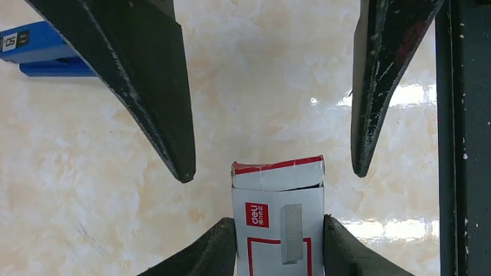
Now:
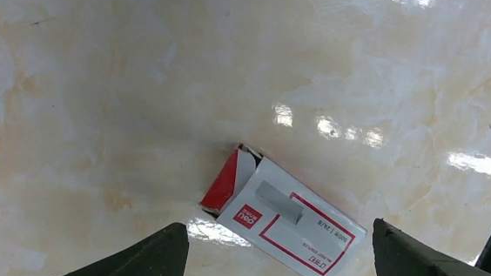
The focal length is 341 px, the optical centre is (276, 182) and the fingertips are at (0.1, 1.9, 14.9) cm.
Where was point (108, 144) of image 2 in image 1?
[189, 185]
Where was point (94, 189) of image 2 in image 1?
[184, 211]
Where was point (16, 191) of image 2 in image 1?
[148, 220]
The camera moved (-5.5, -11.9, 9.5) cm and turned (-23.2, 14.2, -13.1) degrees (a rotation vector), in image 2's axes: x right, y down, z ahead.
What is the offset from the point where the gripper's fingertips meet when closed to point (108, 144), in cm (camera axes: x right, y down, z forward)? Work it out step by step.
Same point in image 1: (189, 185)
Lens distortion: small
With the camera's turn undone = (189, 185) rotated by (23.2, -14.2, 13.1) degrees = (96, -5)
Shift in y = -5 - 144 = -149 px
Pixels from centre = -5 - 182 = -187 px
Depth = (focal length × move down - pixels from centre × move ahead) / shift = (341 × (-11.9) - (-187) × 9.5) / (-149) = (-4057.9 - (-1776.5)) / (-149) = -2281.4 / (-149) = 15.3 cm
Right of the camera = (x - centre x) × depth / focal length = (108 - 276) × 15.3 / 341 = -7.5 cm
Down from the camera = (y - centre y) × depth / focal length = (144 - 182) × 15.3 / 341 = -1.7 cm
Offset = (right, down, depth) - fingertips = (-7.5, -1.7, 15.3) - (0.1, 1.9, 14.9) = (-7.6, -3.6, 0.4) cm
If I closed now, would that point be between the fingertips? no
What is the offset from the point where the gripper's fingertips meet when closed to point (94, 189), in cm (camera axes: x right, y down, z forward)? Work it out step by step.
Same point in image 1: (184, 211)
Lens distortion: small
With the camera's turn undone = (184, 211) rotated by (23.2, -14.2, 13.1) degrees = (87, 27)
Shift in y = 27 - 189 = -162 px
Pixels from centre = 27 - 182 = -155 px
Depth = (focal length × move down - pixels from centre × move ahead) / shift = (341 × (-11.9) - (-155) × 9.5) / (-162) = (-4057.9 - (-1472.5)) / (-162) = -2585.4 / (-162) = 16.0 cm
Right of the camera = (x - centre x) × depth / focal length = (94 - 276) × 16.0 / 341 = -8.5 cm
Down from the camera = (y - centre y) × depth / focal length = (189 - 182) × 16.0 / 341 = 0.3 cm
Offset = (right, down, depth) - fingertips = (-8.5, 0.3, 16.0) - (0.1, 1.9, 14.9) = (-8.6, -1.6, 1.1) cm
If I closed now, would that point be between the fingertips? no
